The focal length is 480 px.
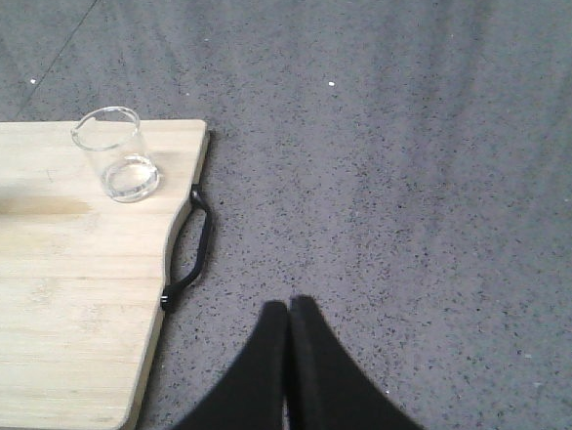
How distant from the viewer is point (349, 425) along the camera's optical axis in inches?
2.64

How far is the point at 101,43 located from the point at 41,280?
361 mm

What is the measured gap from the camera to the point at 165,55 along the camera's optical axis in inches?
22.18

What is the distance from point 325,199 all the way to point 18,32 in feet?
1.625

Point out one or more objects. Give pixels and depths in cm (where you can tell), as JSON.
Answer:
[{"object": "beaker", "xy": [118, 154]}, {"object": "black handle", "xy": [194, 242], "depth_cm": 37.6}]

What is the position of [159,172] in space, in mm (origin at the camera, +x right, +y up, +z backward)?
(-107, 36, -407)

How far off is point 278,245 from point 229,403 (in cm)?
29.6

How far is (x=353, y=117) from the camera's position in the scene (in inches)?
18.25

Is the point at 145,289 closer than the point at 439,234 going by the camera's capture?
Yes

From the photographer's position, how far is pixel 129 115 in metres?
0.366

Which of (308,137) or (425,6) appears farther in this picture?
(425,6)

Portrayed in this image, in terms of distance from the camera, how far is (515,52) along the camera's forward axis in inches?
20.30

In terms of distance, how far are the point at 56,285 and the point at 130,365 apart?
89 millimetres

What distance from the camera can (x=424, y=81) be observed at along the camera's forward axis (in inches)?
19.44

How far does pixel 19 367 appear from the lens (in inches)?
11.80

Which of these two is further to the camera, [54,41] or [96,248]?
[54,41]

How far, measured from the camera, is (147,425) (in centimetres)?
28.8

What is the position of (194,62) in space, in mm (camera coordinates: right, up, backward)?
(-105, 176, -549)
